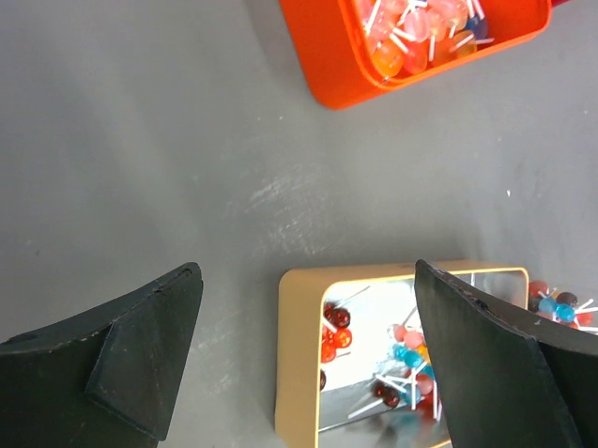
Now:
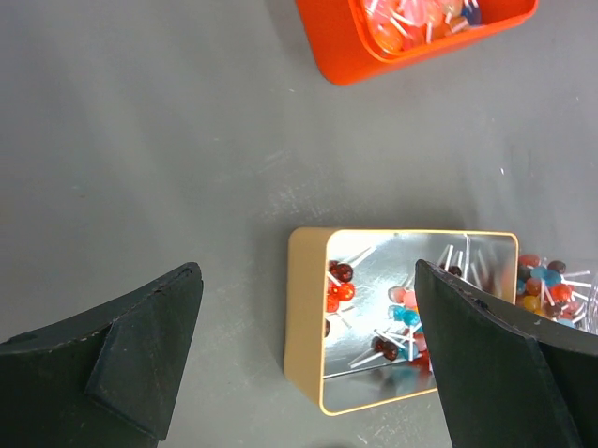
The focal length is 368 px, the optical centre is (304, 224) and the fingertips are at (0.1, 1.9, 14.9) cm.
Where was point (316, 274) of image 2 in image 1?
[310, 318]
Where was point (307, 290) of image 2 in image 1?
[300, 338]
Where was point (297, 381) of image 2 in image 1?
[289, 439]
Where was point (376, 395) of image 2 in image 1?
[375, 446]
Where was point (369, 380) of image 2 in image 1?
[368, 431]
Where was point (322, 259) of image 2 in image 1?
[317, 302]
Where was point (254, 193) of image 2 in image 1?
[240, 235]
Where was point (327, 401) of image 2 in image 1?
out of view
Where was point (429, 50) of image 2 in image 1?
[431, 74]
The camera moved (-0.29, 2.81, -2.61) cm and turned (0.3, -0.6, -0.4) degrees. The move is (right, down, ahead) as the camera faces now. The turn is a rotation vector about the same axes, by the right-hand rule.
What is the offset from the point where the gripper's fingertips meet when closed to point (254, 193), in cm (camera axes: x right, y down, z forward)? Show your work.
In image 1: (240, 235)
Lens distortion: small
Corrected for the turn = (240, 235) rotated by (-0.3, 0.6, 0.4) degrees = (244, 236)
Disparity in y = 236 − 193 = 43 px
Pixels from centre = 236 − 224 = 12 px
Depth = (focal length × move down − pixels from centre × move ahead) ÷ disparity = (368 × 2.81 − 12 × (-2.61)) ÷ 43 = (1034.08 − (-31.32)) ÷ 43 = 1065.4 ÷ 43 = 24.8 cm
Right of the camera = (x − centre x) × depth ÷ focal length = (254 − 304) × 24.8 ÷ 368 = -3.4 cm
Down from the camera = (y − centre y) × depth ÷ focal length = (193 − 224) × 24.8 ÷ 368 = -2.1 cm
Offset = (right, down, depth) − fingertips = (-3.4, -2.1, 24.8) − (0.1, 1.9, 14.9) = (-3.5, -4.0, 9.9) cm
Between the fingers? no
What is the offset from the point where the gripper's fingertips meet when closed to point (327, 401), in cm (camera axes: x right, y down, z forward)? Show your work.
In image 1: out of view, so can't triangulate
Depth ≈ 23.9 cm
Right of the camera = (x − centre x) × depth ÷ focal length = (327 − 304) × 23.9 ÷ 368 = 1.5 cm
Down from the camera = (y − centre y) × depth ÷ focal length = (401 − 224) × 23.9 ÷ 368 = 11.5 cm
Offset = (right, down, depth) − fingertips = (1.5, 11.5, 23.9) − (0.1, 1.9, 14.9) = (1.4, 9.6, 9.0) cm
Between the fingers? no
